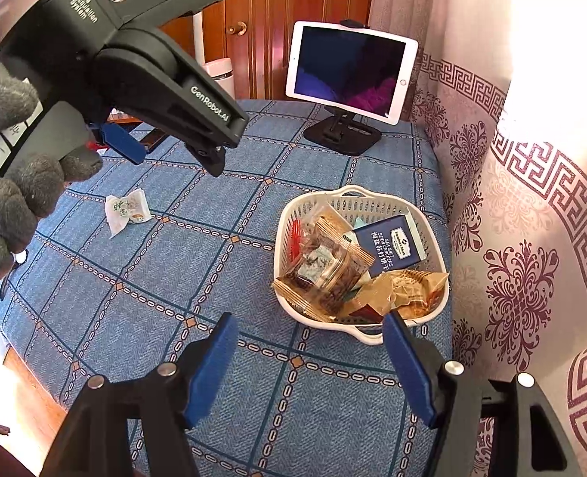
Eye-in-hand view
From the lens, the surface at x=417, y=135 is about 0.53m away.
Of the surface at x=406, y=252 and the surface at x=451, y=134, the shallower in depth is the surface at x=406, y=252.
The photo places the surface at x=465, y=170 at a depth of 0.39m.
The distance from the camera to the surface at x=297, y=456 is 0.18m.
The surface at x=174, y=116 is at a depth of 0.11m.
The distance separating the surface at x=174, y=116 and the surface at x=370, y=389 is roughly 0.27m.
